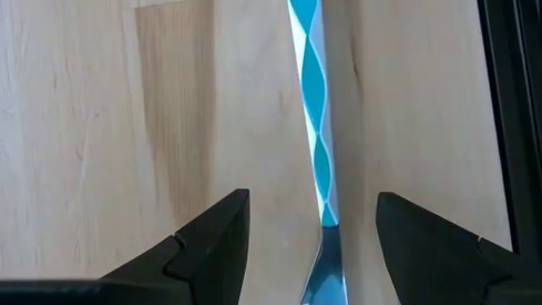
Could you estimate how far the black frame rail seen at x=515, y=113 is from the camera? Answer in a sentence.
The estimated depth of the black frame rail seen at x=515, y=113 from the camera is 135 mm.

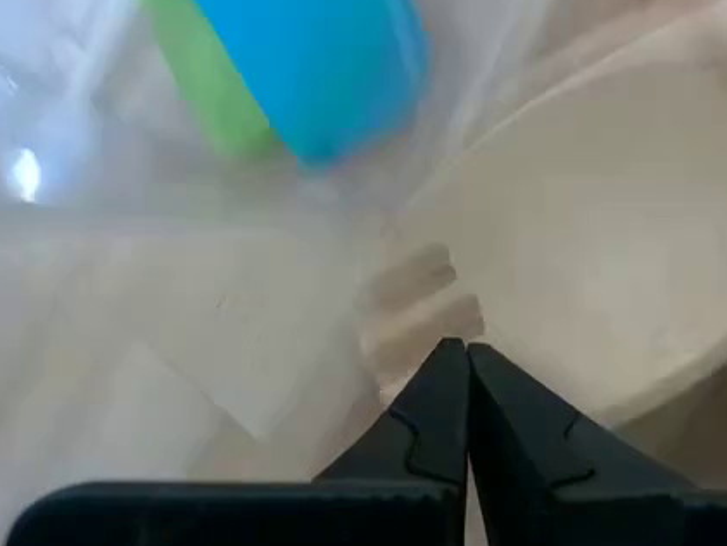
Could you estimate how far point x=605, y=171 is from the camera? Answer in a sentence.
The estimated depth of point x=605, y=171 from the camera is 94 mm.

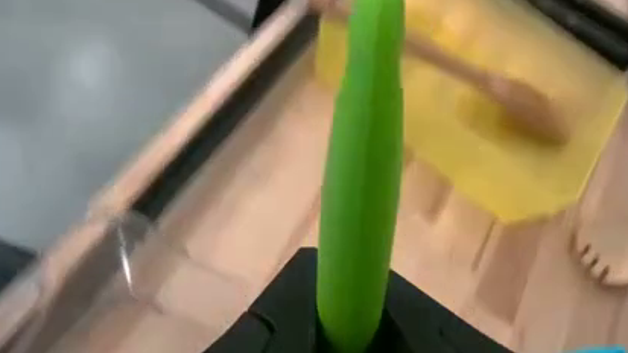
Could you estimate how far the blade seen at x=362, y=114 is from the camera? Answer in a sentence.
The estimated depth of the blade seen at x=362, y=114 from the camera is 66 mm.

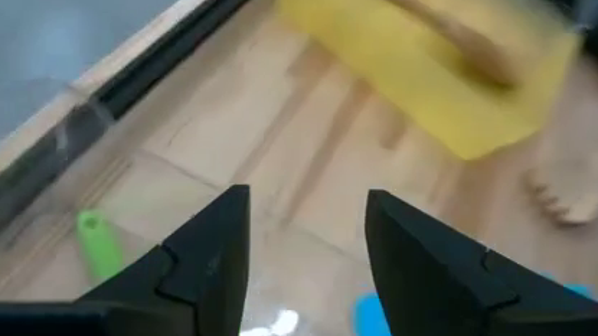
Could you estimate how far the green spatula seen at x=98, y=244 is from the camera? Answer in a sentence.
The estimated depth of the green spatula seen at x=98, y=244 from the camera is 283 mm.

